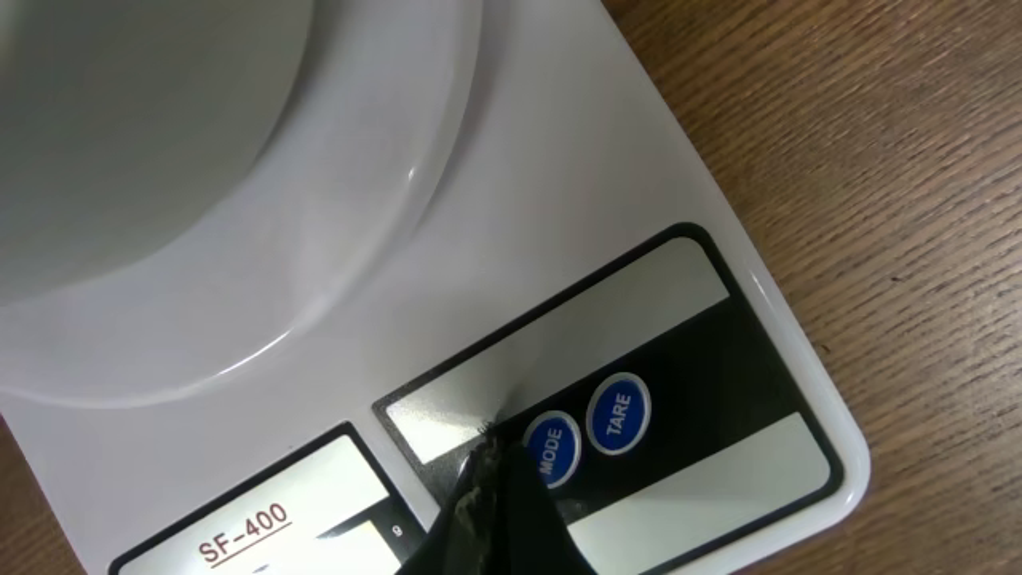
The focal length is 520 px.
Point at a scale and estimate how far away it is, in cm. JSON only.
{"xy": [545, 302], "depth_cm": 9.3}
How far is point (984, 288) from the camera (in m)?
0.099
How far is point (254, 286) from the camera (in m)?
0.088
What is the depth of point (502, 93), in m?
0.091
